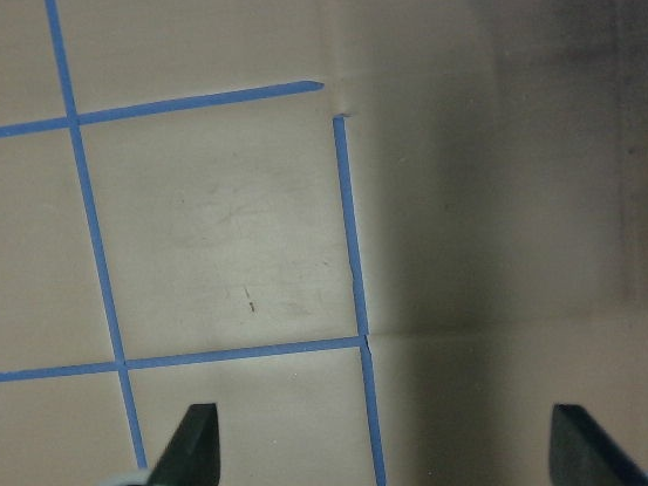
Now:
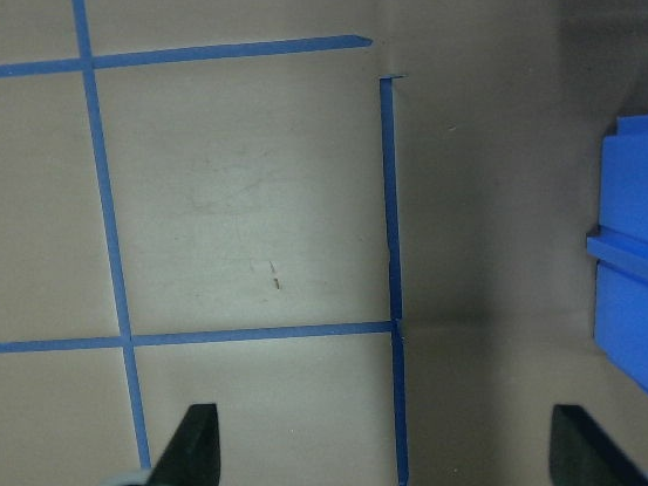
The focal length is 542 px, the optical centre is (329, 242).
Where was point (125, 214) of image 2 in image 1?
[114, 251]
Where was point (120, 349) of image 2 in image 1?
[115, 373]
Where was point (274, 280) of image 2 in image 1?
[249, 304]
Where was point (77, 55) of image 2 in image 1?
[64, 114]
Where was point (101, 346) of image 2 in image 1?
[98, 370]
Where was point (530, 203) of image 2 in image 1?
[479, 223]
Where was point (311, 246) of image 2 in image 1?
[281, 272]
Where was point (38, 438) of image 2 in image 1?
[48, 456]
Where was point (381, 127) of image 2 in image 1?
[337, 161]
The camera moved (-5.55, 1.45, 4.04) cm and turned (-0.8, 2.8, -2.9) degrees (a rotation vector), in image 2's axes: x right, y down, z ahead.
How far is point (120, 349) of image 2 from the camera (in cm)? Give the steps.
In image 1: (115, 373)
Lens distortion: small
With the camera's turn undone = (115, 373) rotated by (0.8, -2.8, 2.9) degrees = (78, 356)
Shift in x = 78 - 120 = -42 px
Pixels from centre = 78 - 329 = -251 px
Depth = (focal length * move right - pixels from centre * move ahead) / shift = (542 * (-5.55) - (-251) * 4.04) / (-42) = (-3008.1 - (-1014.04)) / (-42) = -1994.06 / (-42) = 47.5 cm
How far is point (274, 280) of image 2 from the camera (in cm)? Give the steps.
In image 1: (249, 304)
Lens distortion: small
With the camera's turn undone = (249, 304) rotated by (0.8, -2.8, 2.9) degrees = (219, 292)
Shift in x = 219 - 274 = -55 px
Pixels from centre = 219 - 329 = -110 px
Depth = (focal length * move right - pixels from centre * move ahead) / shift = (542 * (-5.55) - (-110) * 4.04) / (-55) = (-3008.1 - (-444.4)) / (-55) = -2563.7 / (-55) = 46.6 cm
